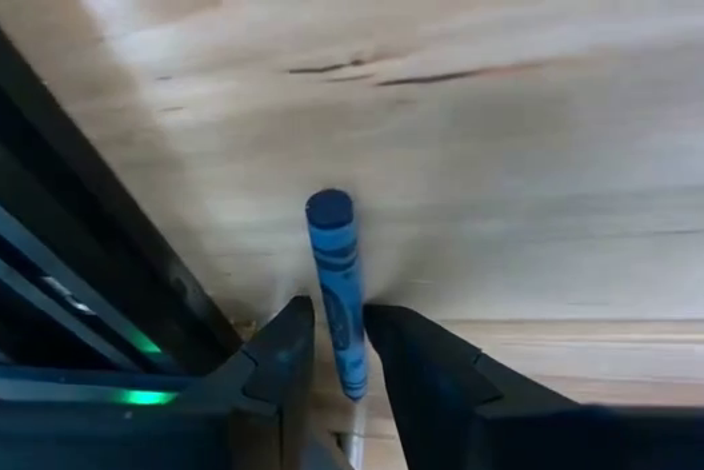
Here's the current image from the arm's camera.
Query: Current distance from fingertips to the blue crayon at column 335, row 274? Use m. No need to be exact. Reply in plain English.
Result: Right now, the blue crayon at column 335, row 274 is 0.03 meters from the gripper tips.
